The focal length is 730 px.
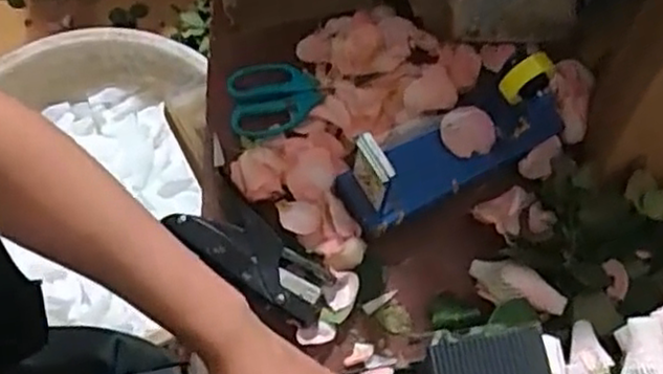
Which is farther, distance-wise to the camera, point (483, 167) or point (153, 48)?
point (153, 48)

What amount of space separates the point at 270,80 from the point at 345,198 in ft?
0.472

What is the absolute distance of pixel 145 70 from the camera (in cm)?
128.4

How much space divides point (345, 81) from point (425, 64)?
0.267 feet

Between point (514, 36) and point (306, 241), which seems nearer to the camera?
point (306, 241)

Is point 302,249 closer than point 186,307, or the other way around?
point 186,307

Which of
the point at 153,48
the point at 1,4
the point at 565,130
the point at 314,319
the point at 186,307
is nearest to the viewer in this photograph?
the point at 186,307

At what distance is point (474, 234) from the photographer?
651mm

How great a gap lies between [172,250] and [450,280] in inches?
10.22

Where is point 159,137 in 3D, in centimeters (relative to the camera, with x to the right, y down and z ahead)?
(-29.6, -8.5, 126.7)

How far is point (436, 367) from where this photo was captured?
1.479 feet

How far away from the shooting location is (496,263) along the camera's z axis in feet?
2.043

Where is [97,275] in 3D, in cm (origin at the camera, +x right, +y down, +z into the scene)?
(-15.2, 5.7, 47.8)

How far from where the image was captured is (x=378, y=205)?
61.1 cm

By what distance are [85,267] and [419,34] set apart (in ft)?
1.276

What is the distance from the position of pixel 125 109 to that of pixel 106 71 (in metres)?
0.072

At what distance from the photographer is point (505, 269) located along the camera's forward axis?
0.615 metres

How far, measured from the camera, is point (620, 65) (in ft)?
1.998

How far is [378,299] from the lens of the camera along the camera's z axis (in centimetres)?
62.7

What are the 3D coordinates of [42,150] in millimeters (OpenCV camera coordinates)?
(-172, -22, 437)

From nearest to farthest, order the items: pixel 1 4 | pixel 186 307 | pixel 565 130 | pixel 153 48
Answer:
pixel 186 307
pixel 565 130
pixel 153 48
pixel 1 4

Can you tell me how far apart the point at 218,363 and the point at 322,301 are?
14.2cm

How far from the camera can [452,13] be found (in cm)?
68.3
